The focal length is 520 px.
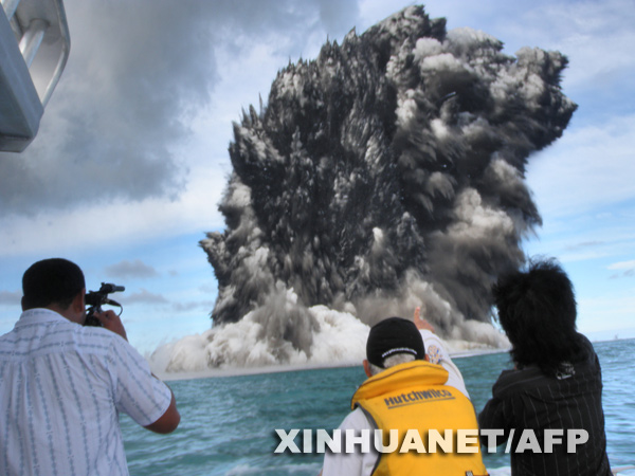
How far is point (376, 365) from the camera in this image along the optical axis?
5.56 feet

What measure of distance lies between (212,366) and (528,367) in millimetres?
33435

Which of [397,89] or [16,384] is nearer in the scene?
[16,384]

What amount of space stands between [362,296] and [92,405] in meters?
37.2

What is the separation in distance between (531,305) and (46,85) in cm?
230

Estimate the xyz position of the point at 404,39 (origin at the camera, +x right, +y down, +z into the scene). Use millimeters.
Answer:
(6910, -15705, 41281)

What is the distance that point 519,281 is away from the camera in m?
1.97

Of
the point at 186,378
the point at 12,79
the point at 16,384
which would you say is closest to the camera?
the point at 16,384

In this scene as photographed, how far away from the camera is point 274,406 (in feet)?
51.8

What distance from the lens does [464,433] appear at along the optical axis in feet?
5.08

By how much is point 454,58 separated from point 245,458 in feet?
123

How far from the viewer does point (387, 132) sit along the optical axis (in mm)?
41312

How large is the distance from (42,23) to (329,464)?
87.4 inches

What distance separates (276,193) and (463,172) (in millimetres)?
14517

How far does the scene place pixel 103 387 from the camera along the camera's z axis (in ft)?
5.42

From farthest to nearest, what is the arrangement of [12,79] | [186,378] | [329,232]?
[329,232]
[186,378]
[12,79]

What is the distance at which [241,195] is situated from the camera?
128ft

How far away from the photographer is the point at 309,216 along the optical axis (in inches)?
1508

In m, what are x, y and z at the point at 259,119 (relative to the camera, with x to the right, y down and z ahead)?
(-4.42, -9.12, 39.94)

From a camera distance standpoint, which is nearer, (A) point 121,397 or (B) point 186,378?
(A) point 121,397

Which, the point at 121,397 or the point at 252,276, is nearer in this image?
the point at 121,397

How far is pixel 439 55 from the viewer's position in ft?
130

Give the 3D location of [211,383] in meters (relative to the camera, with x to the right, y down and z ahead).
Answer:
(-5.82, 7.96, 28.55)
